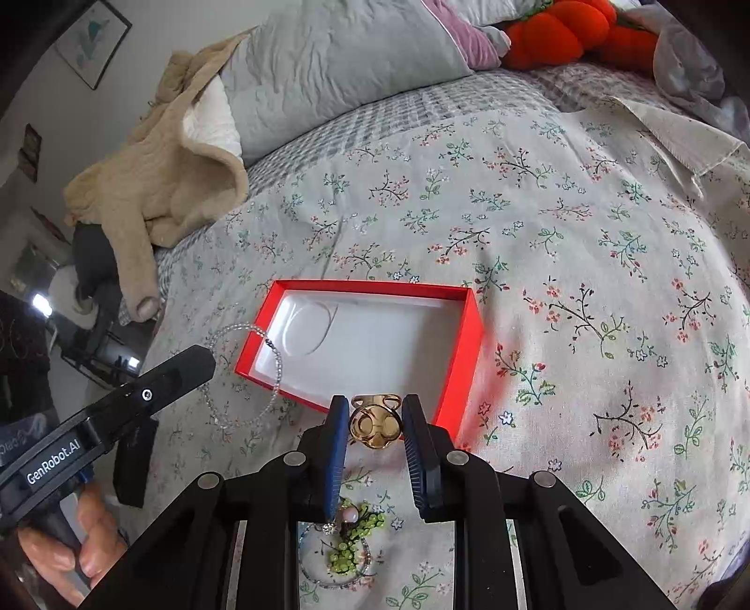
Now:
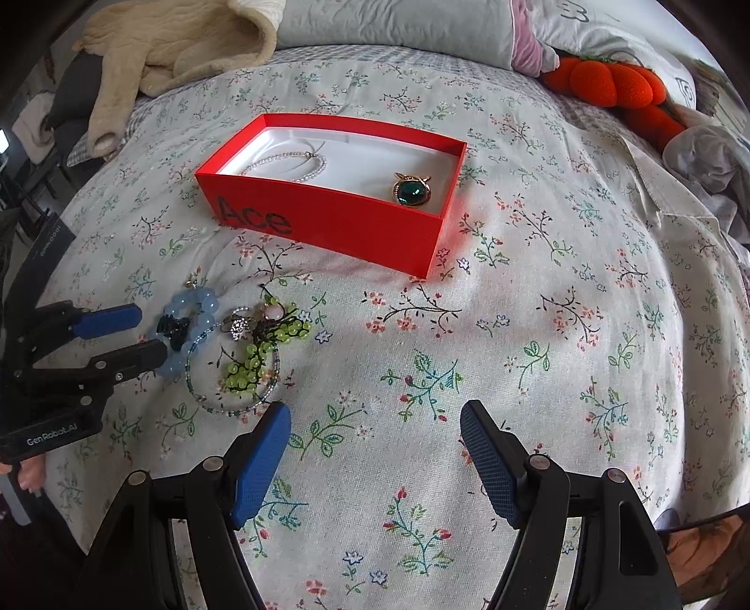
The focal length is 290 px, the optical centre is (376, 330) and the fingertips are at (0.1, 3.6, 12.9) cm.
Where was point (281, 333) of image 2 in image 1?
[362, 529]
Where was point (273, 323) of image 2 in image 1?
[352, 524]
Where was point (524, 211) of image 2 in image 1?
[561, 300]
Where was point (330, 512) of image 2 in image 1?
out of view
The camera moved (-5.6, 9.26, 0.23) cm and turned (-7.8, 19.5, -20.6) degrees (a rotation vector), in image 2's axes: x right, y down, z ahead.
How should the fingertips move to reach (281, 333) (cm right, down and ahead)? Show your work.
In image 1: (362, 529)
Lens distortion: too large to triangulate
Estimated depth ≈ 15.9 cm
Right of the camera ≈ -5.4 cm
Down from the camera ≈ 0.2 cm
Offset = (right, down, depth) - fingertips = (-5.4, 0.2, 15.9) - (0.1, 3.6, 12.9) = (-5.5, -3.4, 3.0) cm
If I closed now, would that point be between the fingertips? no
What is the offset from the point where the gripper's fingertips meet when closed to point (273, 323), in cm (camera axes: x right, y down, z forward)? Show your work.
In image 1: (352, 524)
Lens distortion: too large to triangulate
Estimated depth ≈ 15.9 cm
Right of the camera ≈ -5.9 cm
Down from the camera ≈ -0.4 cm
Offset = (right, down, depth) - fingertips = (-5.9, -0.4, 15.9) - (0.1, 3.6, 12.9) = (-6.0, -4.0, 3.0) cm
If I closed now, would that point be between the fingertips? no
